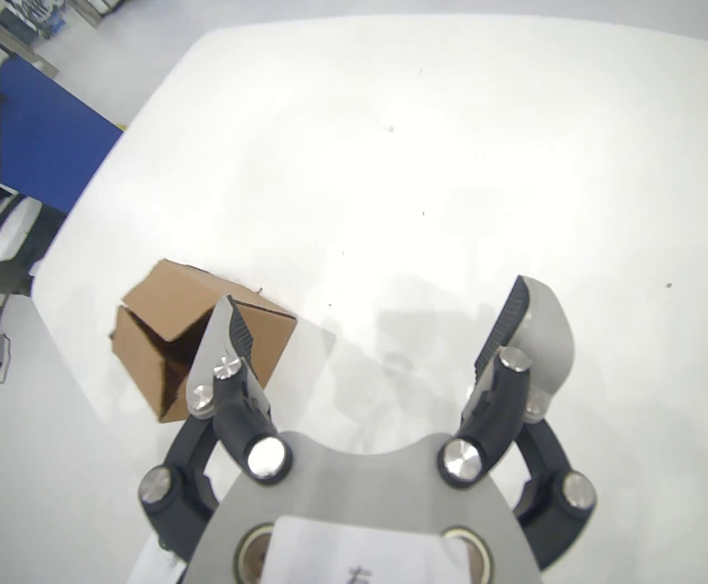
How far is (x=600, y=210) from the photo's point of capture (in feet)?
0.623

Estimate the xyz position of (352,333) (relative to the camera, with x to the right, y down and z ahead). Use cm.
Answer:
(-0.9, 4.3, 21.4)

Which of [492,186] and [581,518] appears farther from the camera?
[492,186]

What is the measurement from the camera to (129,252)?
1.100 feet

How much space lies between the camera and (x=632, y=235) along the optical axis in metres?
0.179

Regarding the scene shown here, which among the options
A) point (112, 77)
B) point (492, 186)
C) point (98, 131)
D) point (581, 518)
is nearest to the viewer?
point (581, 518)

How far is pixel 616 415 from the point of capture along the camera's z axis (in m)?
0.152

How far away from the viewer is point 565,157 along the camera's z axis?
0.209 m

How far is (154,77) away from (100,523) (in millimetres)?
3268

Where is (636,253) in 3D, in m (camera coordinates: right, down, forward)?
(0.185, -0.019, 0.175)

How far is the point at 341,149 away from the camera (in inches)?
11.01

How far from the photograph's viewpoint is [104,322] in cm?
30.9

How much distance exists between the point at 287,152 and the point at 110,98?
3595 mm

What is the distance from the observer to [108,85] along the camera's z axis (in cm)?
249.6

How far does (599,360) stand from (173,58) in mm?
3431

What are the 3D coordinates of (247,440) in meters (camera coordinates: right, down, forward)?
(-0.029, 0.040, 0.064)

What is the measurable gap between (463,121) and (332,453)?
11.20 inches

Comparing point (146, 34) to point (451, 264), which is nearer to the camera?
point (451, 264)

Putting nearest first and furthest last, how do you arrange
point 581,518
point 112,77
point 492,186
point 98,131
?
point 581,518
point 492,186
point 98,131
point 112,77

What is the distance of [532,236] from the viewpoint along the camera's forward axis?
0.648 ft

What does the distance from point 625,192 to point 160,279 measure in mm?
335

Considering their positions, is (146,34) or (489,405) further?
(146,34)

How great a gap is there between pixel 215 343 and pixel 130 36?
5.052m
